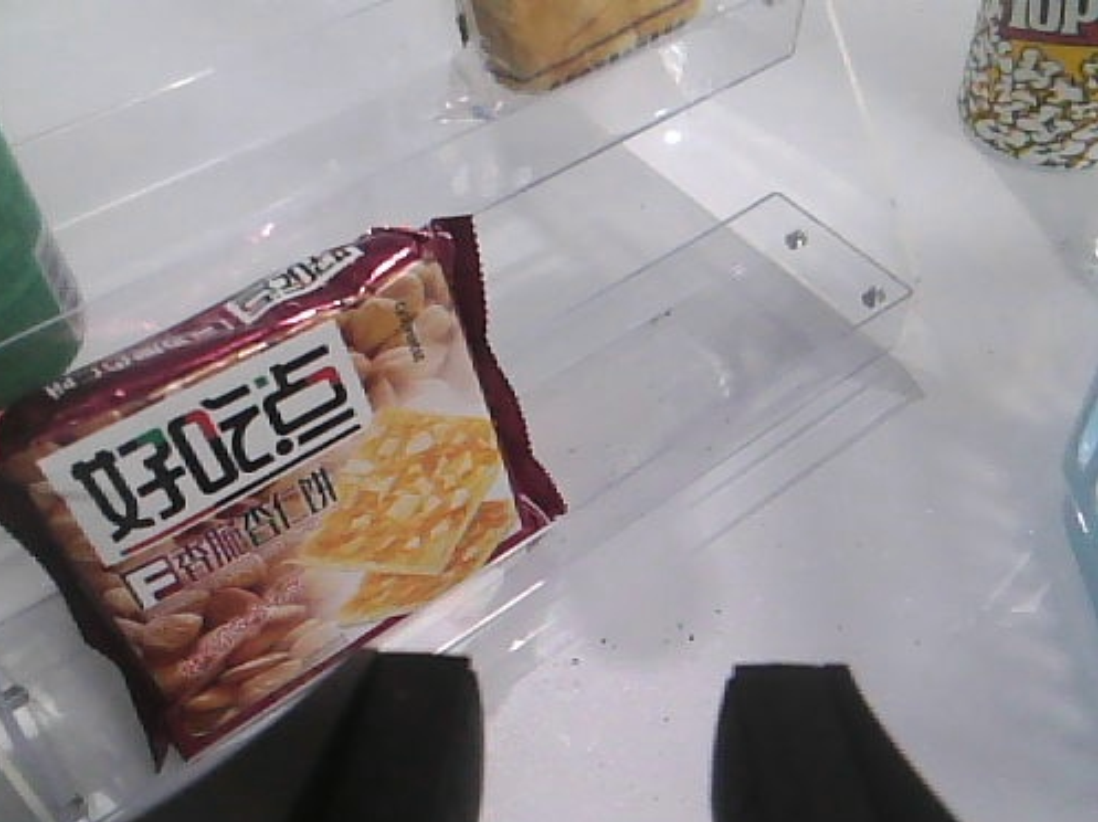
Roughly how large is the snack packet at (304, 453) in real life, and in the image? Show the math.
Real span ≈ 13.3 cm
Edge pixels: (68, 600), (486, 342)
Span in the image = √((486 - 68)² + (600 - 342)²) = 491 px
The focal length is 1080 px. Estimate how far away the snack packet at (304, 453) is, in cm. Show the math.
Depth = focal length · real span / span in the image = 1080 · 13.3 / 491 = 29.3 cm
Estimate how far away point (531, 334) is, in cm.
45.5
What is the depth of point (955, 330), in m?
0.458
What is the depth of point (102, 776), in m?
0.337
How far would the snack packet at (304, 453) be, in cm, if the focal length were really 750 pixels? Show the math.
Depth = focal length · real span / span in the image = 750 · 13.3 / 491 = 20.3 cm
